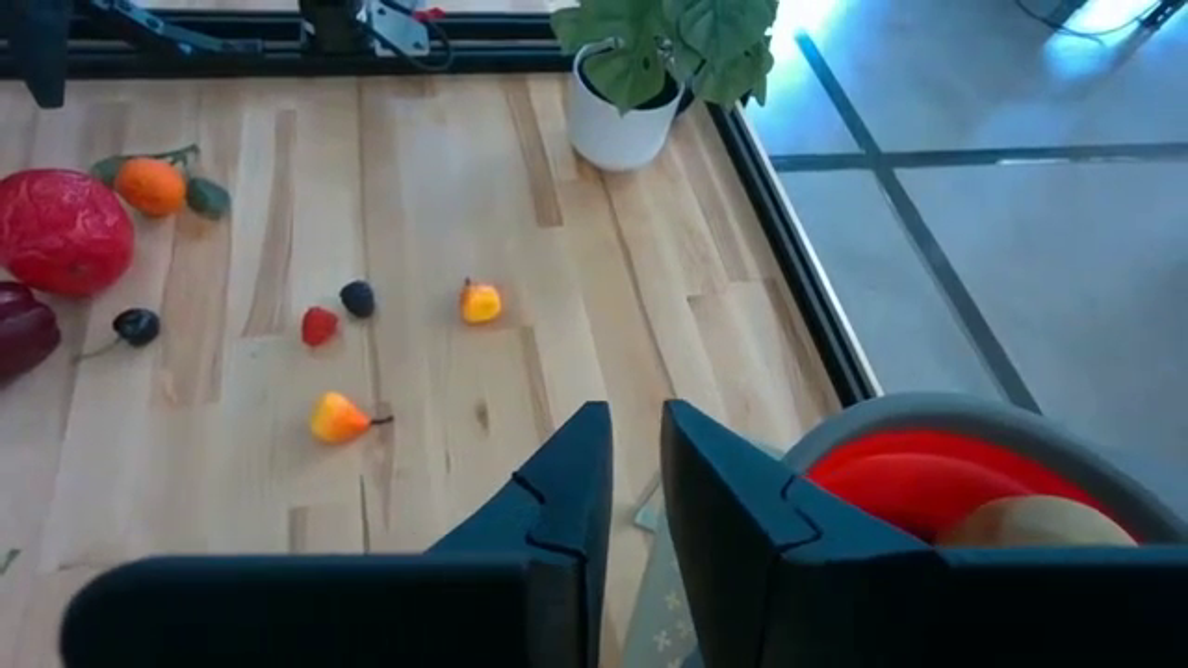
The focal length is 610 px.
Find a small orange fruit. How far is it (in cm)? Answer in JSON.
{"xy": [151, 182], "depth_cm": 43.9}
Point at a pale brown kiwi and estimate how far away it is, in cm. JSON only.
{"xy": [1021, 520], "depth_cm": 20.5}
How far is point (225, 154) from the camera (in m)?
0.51
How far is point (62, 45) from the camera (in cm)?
25.8
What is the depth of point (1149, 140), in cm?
226.7
